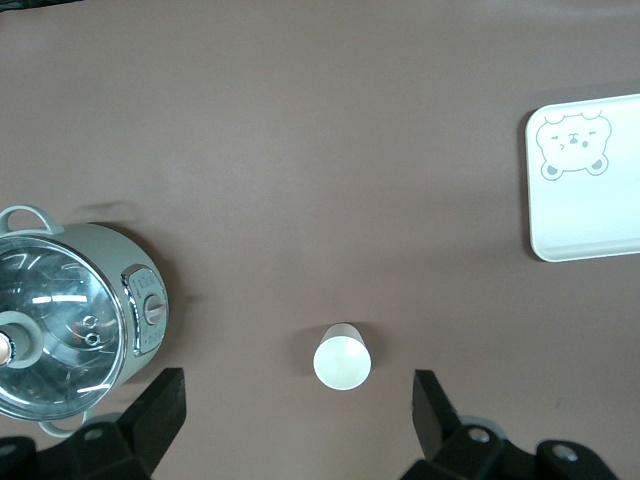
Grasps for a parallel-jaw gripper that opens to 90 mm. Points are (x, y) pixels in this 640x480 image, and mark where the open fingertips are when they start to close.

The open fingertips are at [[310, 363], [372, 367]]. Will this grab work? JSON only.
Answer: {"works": true}

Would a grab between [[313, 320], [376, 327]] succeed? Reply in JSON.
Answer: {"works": false, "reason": "slips"}

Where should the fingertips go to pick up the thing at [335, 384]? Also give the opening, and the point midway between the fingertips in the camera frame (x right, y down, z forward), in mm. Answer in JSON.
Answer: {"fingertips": [[310, 353], [374, 354]], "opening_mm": 90, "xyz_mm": [27, 154, 543]}

